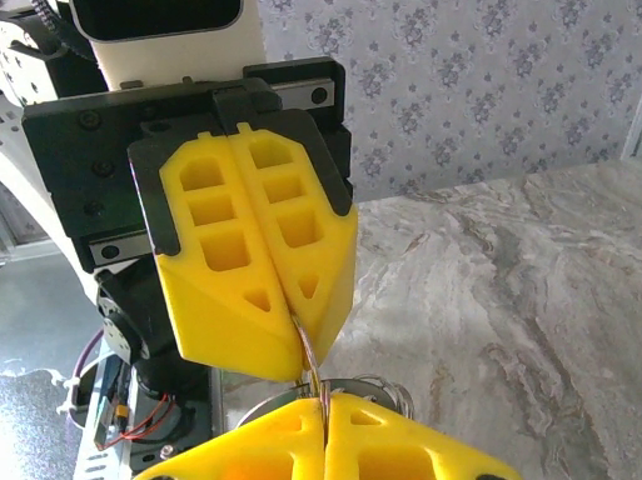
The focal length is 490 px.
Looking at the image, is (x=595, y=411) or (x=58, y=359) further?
(x=58, y=359)

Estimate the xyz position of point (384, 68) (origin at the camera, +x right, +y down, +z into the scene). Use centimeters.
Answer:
(8.8, -23.8, 67.4)

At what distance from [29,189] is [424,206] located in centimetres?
49.8

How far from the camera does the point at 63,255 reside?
66.8 cm

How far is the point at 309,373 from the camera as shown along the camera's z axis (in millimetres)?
108

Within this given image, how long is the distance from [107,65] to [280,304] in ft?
0.314

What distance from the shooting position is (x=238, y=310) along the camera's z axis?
0.105 m

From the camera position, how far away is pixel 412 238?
64.9 cm

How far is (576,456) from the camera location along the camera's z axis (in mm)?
401

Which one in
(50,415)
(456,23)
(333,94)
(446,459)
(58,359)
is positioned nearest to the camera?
(446,459)

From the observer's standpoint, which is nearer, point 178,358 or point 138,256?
point 138,256

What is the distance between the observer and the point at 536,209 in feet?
2.236

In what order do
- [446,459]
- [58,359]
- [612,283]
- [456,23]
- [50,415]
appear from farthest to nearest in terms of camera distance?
[456,23] → [612,283] → [58,359] → [50,415] → [446,459]

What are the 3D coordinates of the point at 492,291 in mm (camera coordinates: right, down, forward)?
(196, 59, 559)

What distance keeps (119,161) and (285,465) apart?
108 millimetres

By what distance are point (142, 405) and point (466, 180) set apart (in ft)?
1.972

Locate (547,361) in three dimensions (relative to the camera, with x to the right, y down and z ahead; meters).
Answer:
(0.222, 0.119, 0.477)

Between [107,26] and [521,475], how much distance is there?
42.2 centimetres

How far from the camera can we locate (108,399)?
1.528ft

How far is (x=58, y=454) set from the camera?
43.7 cm

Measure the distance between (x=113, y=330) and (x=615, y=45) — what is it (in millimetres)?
782

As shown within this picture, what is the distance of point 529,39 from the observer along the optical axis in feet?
2.271

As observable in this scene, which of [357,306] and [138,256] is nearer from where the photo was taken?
[138,256]
